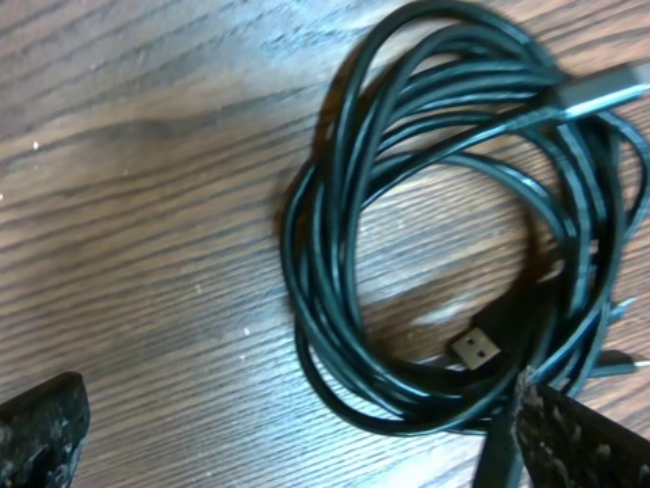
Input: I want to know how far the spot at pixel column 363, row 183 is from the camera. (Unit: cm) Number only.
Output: 12.4
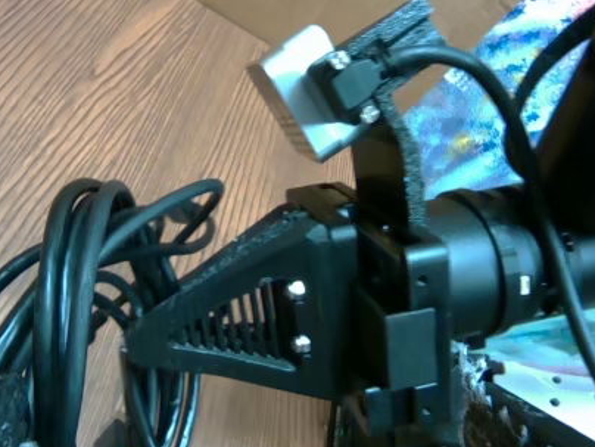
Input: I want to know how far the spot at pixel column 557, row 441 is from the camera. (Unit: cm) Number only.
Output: 7.2
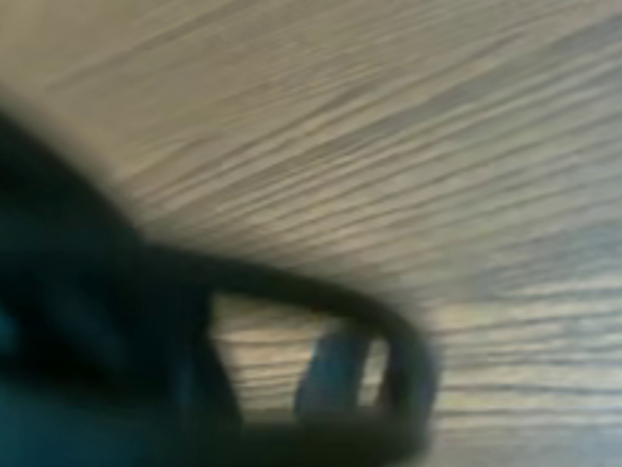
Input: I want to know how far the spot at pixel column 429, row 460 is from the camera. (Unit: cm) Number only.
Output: 35.6
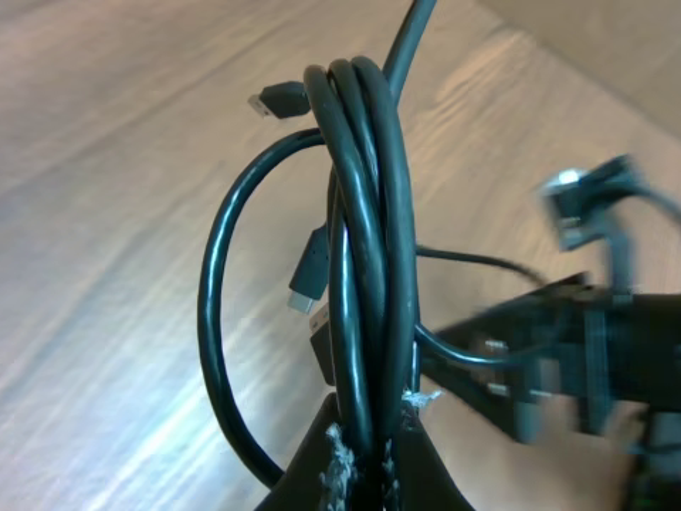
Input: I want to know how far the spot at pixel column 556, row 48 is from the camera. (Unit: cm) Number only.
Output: 67.9
